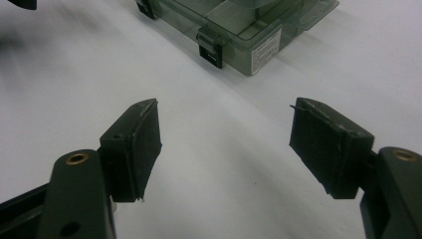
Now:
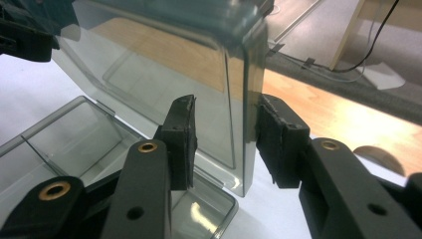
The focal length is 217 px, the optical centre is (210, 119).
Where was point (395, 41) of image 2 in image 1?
out of view
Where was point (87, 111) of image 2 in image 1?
out of view
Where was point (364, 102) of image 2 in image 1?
out of view
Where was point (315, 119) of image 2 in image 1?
out of view
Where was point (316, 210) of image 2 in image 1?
on the gripper
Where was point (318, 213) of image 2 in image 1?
on the gripper
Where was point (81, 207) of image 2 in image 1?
on the gripper
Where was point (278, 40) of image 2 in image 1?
out of view
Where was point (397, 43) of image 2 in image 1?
out of view
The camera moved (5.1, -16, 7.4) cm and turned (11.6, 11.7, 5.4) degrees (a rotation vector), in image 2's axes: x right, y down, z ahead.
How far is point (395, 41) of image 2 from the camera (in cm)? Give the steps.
Same point in image 1: out of view, so can't triangulate
Estimated depth ≈ 153.1 cm
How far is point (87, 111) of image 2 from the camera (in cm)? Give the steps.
Same point in image 1: out of view, so can't triangulate
Estimated depth ≈ 23.5 cm
